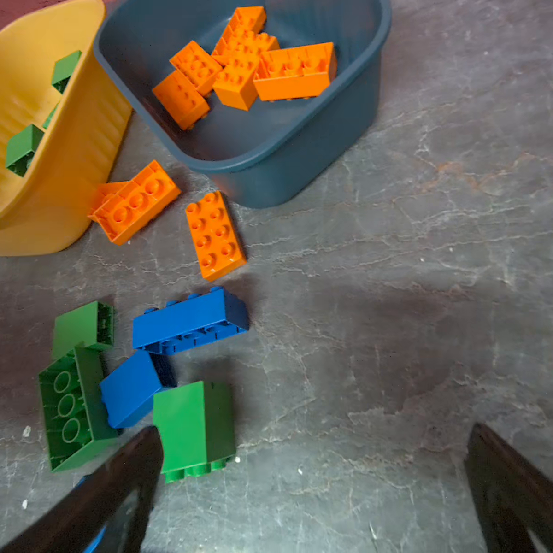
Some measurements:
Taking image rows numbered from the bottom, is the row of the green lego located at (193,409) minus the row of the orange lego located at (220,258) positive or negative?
Negative
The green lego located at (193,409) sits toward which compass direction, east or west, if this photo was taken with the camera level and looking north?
West
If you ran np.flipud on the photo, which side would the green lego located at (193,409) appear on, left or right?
Left
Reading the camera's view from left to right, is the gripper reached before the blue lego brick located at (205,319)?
No
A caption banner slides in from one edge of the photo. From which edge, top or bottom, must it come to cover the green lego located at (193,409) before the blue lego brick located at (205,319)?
Bottom
